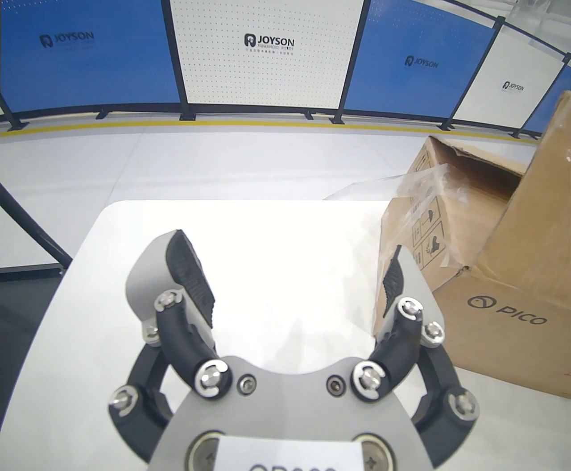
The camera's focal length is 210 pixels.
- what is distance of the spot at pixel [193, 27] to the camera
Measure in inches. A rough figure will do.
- 57 in
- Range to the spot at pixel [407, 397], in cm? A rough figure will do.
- 22 cm
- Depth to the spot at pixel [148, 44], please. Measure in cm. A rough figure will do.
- 147 cm
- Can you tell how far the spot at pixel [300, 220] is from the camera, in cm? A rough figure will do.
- 38 cm
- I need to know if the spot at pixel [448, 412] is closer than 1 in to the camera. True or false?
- False
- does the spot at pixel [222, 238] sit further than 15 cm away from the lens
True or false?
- True
